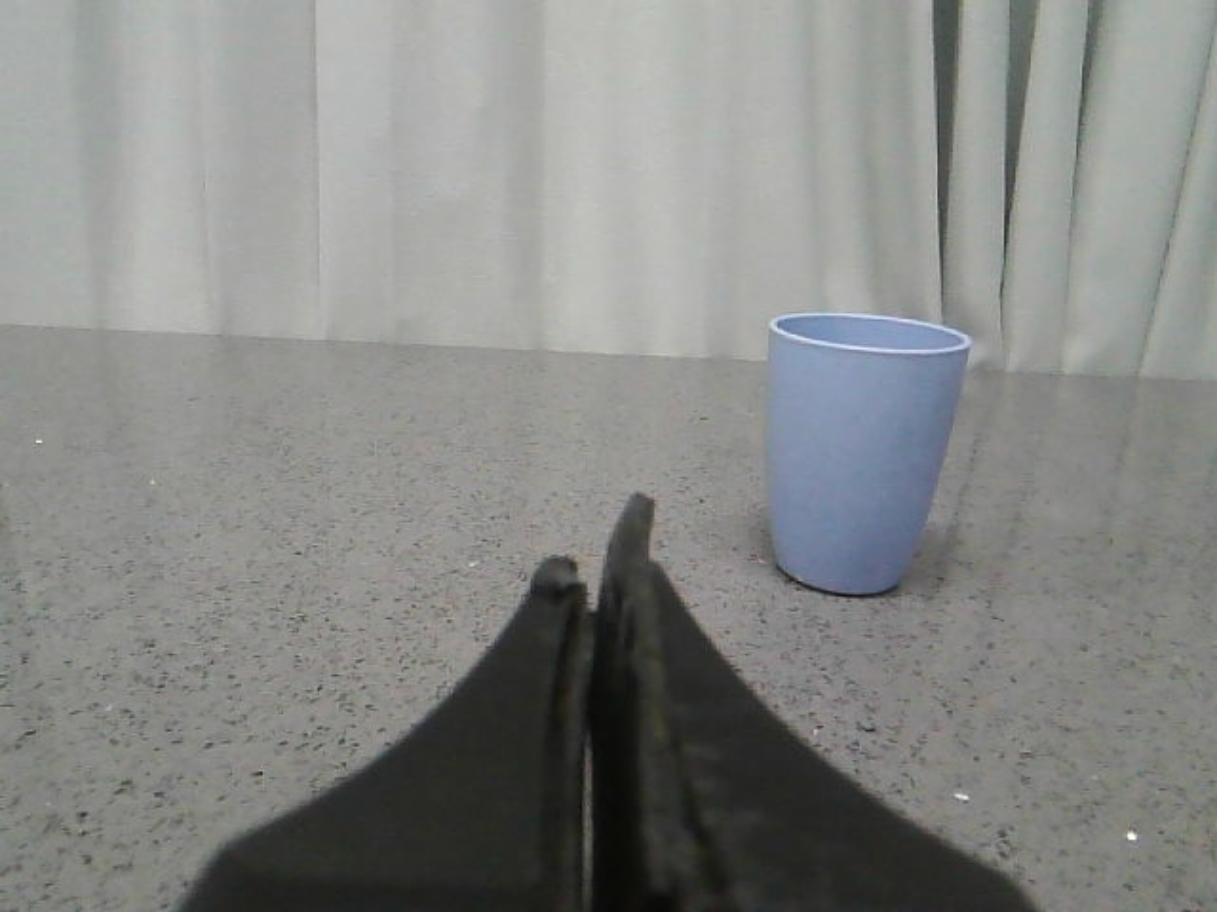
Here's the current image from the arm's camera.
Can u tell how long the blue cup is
122mm
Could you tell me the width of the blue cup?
67mm
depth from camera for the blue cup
355mm
